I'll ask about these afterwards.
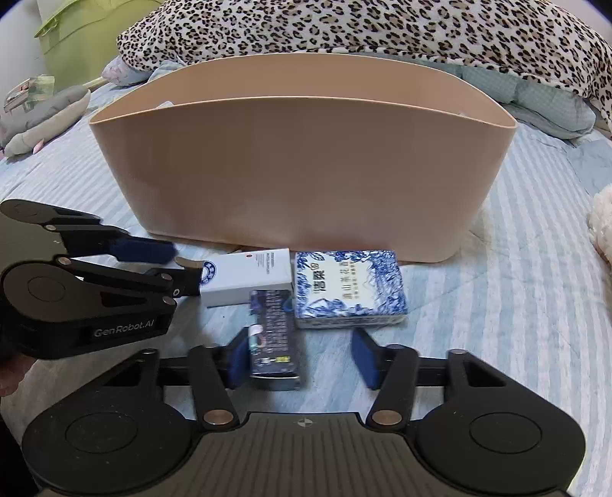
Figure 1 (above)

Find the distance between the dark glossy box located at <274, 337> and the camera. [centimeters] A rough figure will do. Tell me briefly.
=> 13cm or so.
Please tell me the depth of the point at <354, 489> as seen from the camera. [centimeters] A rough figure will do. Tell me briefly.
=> Depth: 4cm.
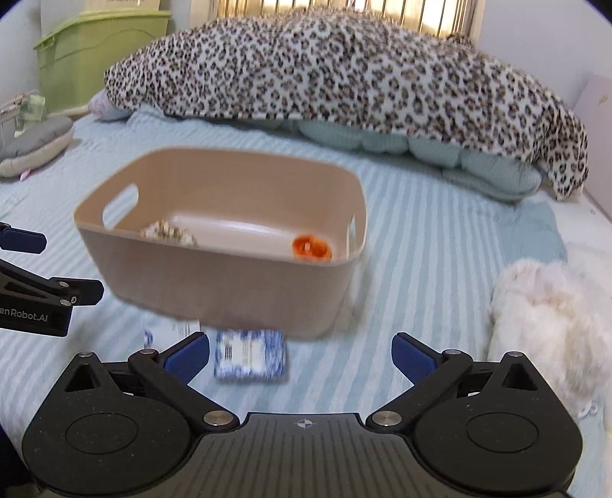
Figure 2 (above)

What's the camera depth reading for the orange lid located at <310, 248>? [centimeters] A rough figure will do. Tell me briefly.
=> Roughly 36cm from the viewpoint.
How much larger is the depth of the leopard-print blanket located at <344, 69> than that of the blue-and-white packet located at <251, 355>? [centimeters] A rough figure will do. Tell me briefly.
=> About 30cm further away.
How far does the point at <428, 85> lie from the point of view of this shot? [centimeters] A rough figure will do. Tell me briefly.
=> 50cm or so.
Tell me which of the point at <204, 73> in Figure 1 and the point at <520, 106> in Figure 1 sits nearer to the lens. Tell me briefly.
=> The point at <204, 73> in Figure 1 is nearer the lens.
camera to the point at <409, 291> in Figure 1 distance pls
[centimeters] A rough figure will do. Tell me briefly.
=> About 18cm.
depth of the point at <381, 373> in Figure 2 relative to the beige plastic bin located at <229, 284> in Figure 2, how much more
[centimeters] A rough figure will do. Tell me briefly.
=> It's 4cm farther away.
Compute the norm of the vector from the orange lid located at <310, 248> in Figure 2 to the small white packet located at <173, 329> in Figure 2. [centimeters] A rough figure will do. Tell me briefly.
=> About 20cm.
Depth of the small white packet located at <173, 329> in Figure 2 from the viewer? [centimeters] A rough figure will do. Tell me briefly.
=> Its depth is about 26cm.
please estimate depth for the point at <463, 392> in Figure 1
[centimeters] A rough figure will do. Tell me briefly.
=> Depth: 6cm.
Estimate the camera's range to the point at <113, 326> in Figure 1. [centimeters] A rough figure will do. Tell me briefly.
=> 10cm from the camera.
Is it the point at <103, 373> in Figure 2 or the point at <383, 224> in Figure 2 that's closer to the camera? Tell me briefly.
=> It's the point at <103, 373> in Figure 2.
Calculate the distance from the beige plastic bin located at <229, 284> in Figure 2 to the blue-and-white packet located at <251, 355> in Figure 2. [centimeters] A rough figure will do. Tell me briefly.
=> Approximately 7cm.
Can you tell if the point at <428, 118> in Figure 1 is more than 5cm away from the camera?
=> yes
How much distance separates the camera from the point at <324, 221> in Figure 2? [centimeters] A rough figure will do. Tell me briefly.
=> Roughly 39cm from the viewpoint.
